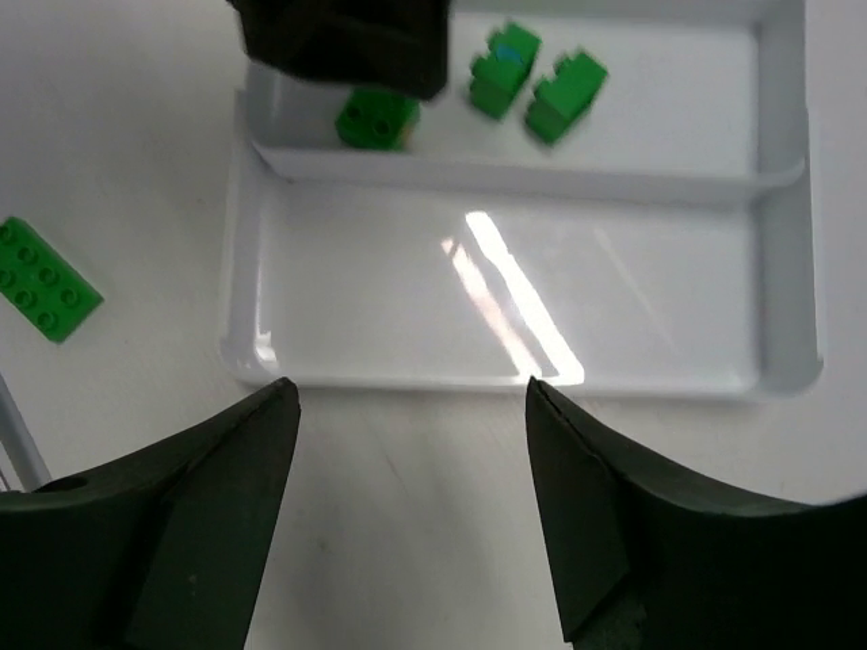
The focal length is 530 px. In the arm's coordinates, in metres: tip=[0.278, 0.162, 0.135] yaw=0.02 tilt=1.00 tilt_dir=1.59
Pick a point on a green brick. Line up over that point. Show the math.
Green brick: at (46, 290)
Spot straight below the gripper: (420, 391)
Gap right in the picture ≈ -0.193 m
Gap up in the picture ≈ 0.049 m
Picture right, in the arm's axes = (cos(yaw), sin(yaw)) = (cos(0.02), sin(0.02)) = (1.000, 0.020)
Picture up, in the arm's axes = (-sin(yaw), cos(yaw)) = (-0.020, 1.000)
Move = gap right × picture right + gap up × picture up = -0.193 × (1.000, 0.020) + 0.049 × (-0.020, 1.000) = (-0.194, 0.045) m
Target = tip + move = (0.278, 0.162) + (-0.194, 0.045) = (0.084, 0.207) m
Length of the move = √((-0.194)² + 0.045²) = 0.199 m
Lined up already (within 0.02 m)? 0.199 ≥ 0.02, so no
